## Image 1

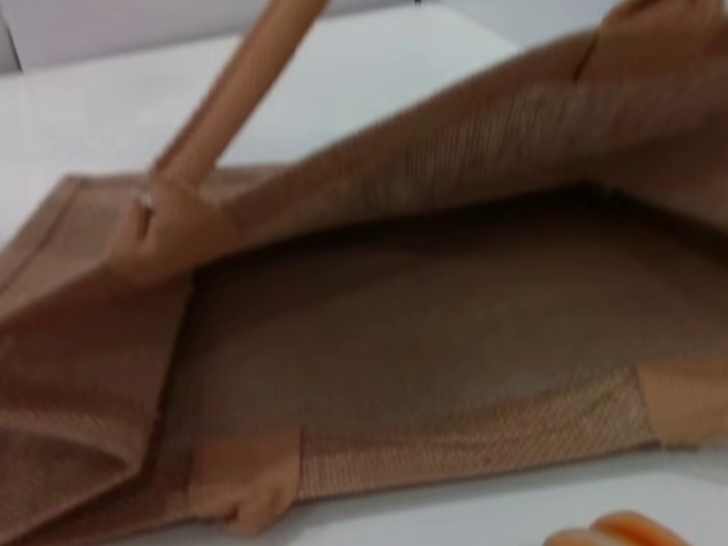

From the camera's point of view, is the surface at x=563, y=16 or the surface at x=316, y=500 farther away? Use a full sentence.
When the surface at x=316, y=500 and the surface at x=563, y=16 are compared by camera distance, the farther is the surface at x=563, y=16.

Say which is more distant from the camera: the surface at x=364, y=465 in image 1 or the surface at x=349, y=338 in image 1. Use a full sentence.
Between the surface at x=364, y=465 in image 1 and the surface at x=349, y=338 in image 1, the more distant from the lens is the surface at x=349, y=338 in image 1.

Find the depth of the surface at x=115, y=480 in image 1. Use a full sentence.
The distance between the camera and the surface at x=115, y=480 in image 1 comes out to 24.3 cm.

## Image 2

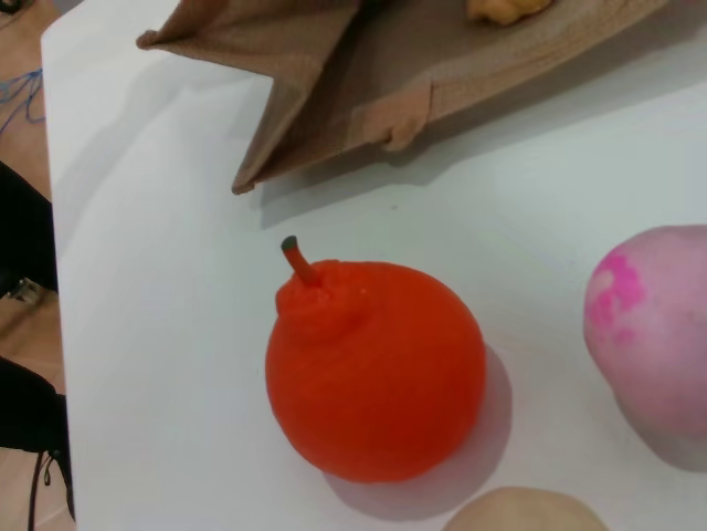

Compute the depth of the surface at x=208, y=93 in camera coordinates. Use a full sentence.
In this image, the depth of the surface at x=208, y=93 is roughly 45.8 cm.

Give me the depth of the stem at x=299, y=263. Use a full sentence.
Seen from the camera, the stem at x=299, y=263 lies at a depth of 21.5 cm.

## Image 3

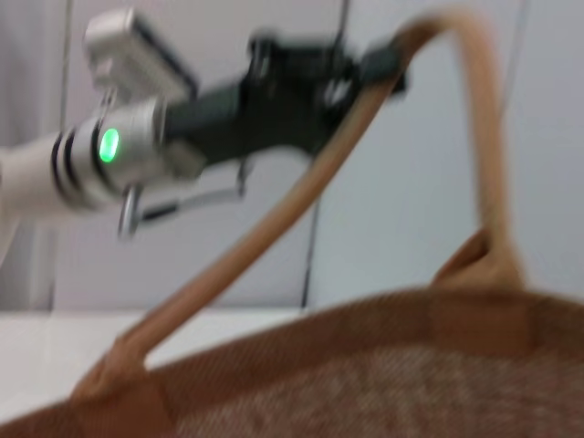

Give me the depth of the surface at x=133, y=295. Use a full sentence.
The surface at x=133, y=295 has a depth from the camera of 88.3 cm.

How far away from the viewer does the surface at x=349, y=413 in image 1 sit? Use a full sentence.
The range from the camera to the surface at x=349, y=413 in image 1 is 27.0 cm.

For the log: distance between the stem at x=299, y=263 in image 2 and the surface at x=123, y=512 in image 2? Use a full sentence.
Taking depth into account, the stem at x=299, y=263 in image 2 and the surface at x=123, y=512 in image 2 are 17.3 cm apart.

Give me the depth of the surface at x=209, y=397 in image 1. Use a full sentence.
The image puts the surface at x=209, y=397 in image 1 at a depth of 28.2 cm.

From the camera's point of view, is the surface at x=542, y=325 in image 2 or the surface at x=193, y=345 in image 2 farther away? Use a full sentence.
Measured from the camera, the farther of the surface at x=193, y=345 in image 2 and the surface at x=542, y=325 in image 2 is the surface at x=193, y=345 in image 2.

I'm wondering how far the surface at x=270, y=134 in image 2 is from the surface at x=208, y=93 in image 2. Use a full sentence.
The segment joining the surface at x=208, y=93 in image 2 and the surface at x=270, y=134 in image 2 has a length of 13.6 cm.

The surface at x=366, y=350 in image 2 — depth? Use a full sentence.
The surface at x=366, y=350 in image 2 appears at a camera distance of 21.5 cm.

